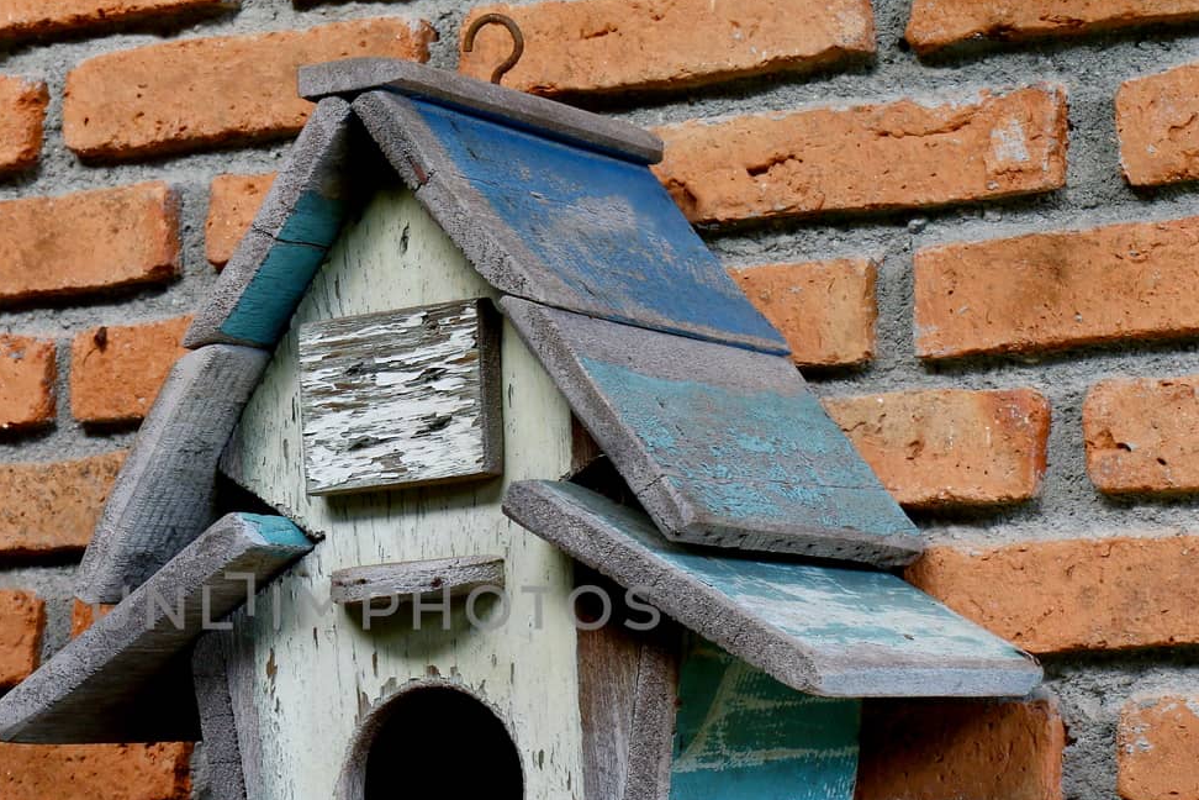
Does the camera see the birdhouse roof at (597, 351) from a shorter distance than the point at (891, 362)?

Yes.

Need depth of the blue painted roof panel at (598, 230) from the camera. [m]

Approx. 1.087 meters.

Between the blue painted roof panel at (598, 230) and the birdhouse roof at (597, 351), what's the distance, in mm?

Approx. 89 millimeters.

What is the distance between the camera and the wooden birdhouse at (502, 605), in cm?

Approx. 102.9 centimeters.

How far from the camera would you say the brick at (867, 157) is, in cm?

Approx. 117.7 centimeters.

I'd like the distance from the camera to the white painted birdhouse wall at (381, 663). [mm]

Approx. 1049 millimeters.

